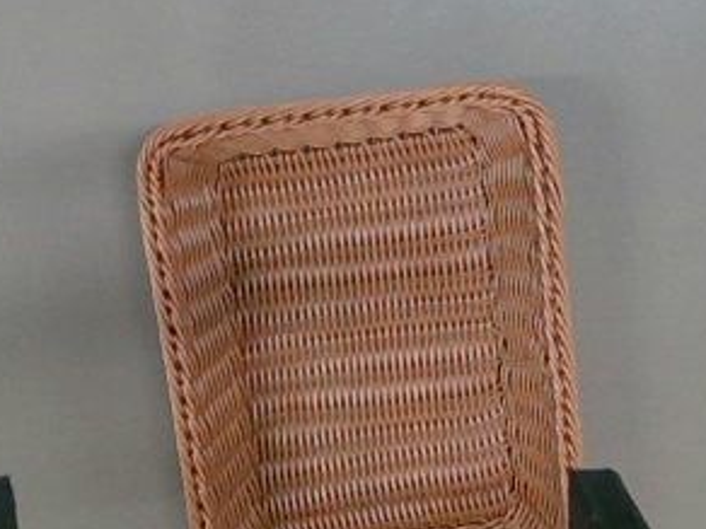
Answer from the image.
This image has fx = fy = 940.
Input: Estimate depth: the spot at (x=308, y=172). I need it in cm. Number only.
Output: 59.6
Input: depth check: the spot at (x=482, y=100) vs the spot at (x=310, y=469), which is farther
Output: spot at (x=310, y=469)
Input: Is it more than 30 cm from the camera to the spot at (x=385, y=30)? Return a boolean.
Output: True
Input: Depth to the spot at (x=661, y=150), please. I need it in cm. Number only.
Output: 59.1
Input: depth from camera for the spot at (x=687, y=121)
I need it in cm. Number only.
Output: 58.5
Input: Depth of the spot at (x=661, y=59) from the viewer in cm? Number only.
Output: 57.5
